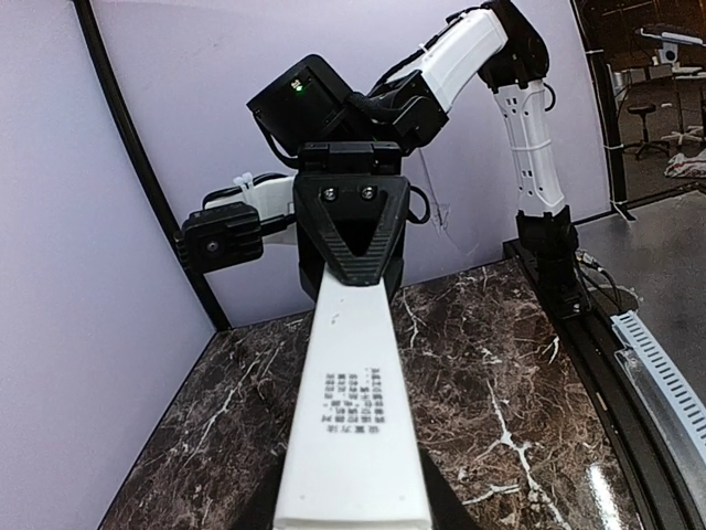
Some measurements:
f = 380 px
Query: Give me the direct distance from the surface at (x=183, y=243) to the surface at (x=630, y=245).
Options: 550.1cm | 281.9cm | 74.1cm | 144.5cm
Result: 74.1cm
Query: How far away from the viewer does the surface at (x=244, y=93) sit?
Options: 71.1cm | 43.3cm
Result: 71.1cm
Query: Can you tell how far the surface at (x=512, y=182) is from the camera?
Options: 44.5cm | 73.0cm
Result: 73.0cm
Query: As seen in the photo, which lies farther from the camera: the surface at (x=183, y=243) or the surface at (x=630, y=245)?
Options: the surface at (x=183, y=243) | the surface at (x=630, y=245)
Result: the surface at (x=630, y=245)
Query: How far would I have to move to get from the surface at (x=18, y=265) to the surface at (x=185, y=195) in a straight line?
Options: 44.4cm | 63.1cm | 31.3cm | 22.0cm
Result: 44.4cm
